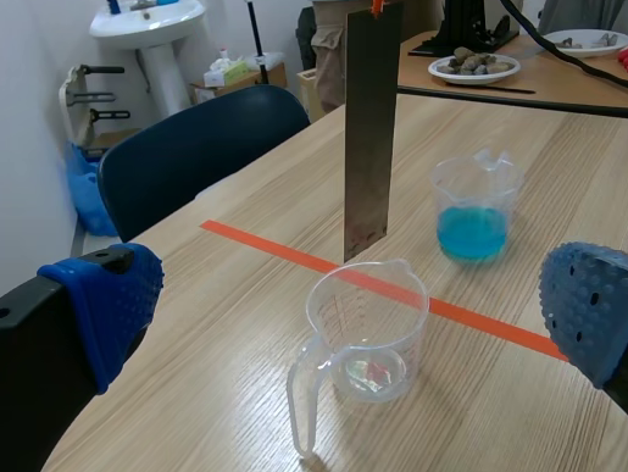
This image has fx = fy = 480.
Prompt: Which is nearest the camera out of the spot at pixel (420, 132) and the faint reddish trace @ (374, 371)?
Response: The faint reddish trace @ (374, 371).

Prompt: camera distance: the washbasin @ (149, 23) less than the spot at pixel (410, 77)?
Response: No.

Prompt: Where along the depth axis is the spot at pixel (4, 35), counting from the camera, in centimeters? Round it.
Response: 187 centimeters.

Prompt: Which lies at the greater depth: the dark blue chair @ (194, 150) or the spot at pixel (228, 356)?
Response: The dark blue chair @ (194, 150).

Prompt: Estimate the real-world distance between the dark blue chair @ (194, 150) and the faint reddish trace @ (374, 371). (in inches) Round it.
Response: 23 inches.

